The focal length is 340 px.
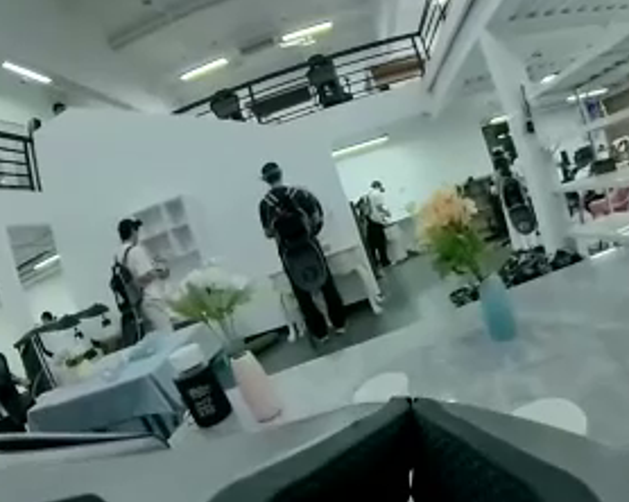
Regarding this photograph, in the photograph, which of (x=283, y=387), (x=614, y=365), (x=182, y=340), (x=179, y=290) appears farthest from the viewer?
(x=182, y=340)

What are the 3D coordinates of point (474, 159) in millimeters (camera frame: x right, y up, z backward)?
(2650, 1580, -5225)

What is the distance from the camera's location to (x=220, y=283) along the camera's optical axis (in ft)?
2.06

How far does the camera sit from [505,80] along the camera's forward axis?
2498 millimetres

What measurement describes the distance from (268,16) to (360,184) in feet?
11.04

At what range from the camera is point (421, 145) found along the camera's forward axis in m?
5.29

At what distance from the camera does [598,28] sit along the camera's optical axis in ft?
8.80

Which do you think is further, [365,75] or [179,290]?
[365,75]

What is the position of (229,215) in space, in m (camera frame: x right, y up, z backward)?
(-0.938, 0.377, -3.848)

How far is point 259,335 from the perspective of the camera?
384.2 centimetres

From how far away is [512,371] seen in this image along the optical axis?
0.43 meters

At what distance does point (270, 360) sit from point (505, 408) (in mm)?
3107

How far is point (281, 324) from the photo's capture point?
379.7 centimetres

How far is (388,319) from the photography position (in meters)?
3.12

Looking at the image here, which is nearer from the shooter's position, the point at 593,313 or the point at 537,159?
the point at 593,313

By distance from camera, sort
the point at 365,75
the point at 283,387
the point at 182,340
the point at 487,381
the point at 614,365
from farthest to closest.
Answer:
the point at 365,75, the point at 182,340, the point at 283,387, the point at 487,381, the point at 614,365

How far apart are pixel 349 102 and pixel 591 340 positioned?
5.19m

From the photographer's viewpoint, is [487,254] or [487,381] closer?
[487,381]

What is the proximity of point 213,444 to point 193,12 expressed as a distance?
679.4 centimetres

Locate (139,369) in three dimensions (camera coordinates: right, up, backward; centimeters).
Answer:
(-71.2, -46.4, -133.9)

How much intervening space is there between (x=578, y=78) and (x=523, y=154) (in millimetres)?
827

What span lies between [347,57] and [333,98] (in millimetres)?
929

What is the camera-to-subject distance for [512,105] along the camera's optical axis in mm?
2503
